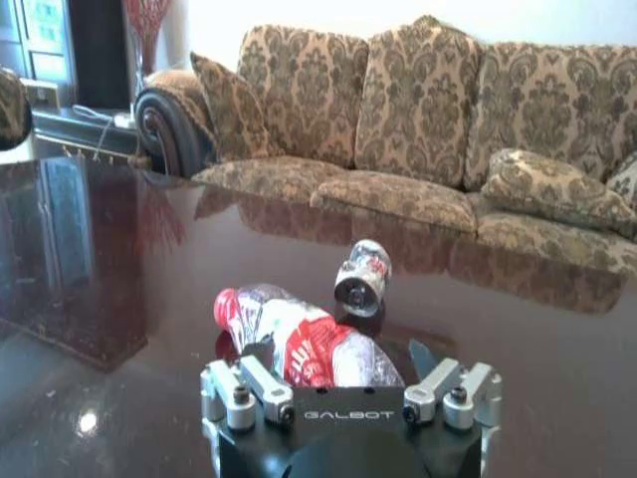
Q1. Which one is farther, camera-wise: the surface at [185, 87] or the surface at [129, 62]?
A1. the surface at [129, 62]

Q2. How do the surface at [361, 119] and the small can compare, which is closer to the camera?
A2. the small can

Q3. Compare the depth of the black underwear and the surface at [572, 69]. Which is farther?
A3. no black underwear in view

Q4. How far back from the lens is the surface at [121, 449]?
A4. 0.8 feet

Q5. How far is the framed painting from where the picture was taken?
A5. can't see any framed painting

